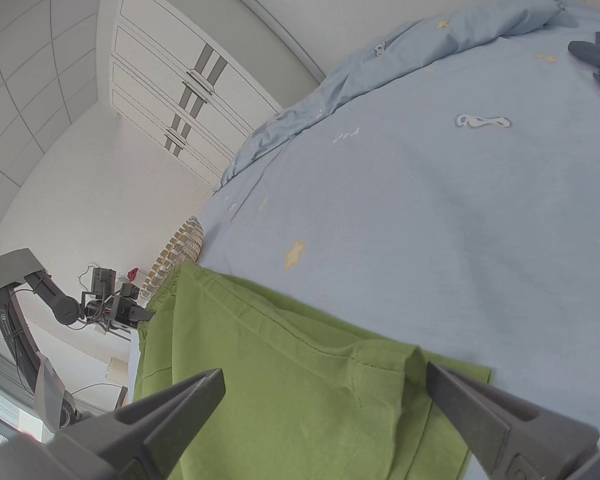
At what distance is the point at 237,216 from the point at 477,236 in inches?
19.06

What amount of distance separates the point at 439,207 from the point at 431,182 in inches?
1.22

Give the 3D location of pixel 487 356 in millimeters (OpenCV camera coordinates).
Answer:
(83, 50, 67)

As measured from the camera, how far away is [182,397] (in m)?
0.059

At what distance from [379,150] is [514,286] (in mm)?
213

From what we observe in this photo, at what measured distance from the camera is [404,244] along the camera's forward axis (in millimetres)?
141

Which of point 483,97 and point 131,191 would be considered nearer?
point 483,97

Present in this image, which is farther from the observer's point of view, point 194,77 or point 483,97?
point 194,77

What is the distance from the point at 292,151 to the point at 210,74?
1.199 meters

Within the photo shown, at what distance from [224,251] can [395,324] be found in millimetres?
374

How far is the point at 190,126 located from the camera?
5.567 ft

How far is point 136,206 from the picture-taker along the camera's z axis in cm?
271.2

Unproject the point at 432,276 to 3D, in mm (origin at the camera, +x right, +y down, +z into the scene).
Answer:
(77, 20, 113)

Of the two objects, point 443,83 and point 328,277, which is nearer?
point 328,277

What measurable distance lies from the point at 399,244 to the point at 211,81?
1.646 metres

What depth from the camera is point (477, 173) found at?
0.424ft

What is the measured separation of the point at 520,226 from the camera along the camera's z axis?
88 mm

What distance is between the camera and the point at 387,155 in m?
0.229

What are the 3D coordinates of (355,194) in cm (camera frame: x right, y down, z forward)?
(5.7, -4.8, 22.4)

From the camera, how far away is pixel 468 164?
140 millimetres

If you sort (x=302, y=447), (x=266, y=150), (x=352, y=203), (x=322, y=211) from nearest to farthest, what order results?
(x=302, y=447)
(x=352, y=203)
(x=322, y=211)
(x=266, y=150)

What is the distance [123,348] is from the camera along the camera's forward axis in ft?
8.255

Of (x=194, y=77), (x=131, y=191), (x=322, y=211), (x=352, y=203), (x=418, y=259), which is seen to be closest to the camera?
(x=418, y=259)
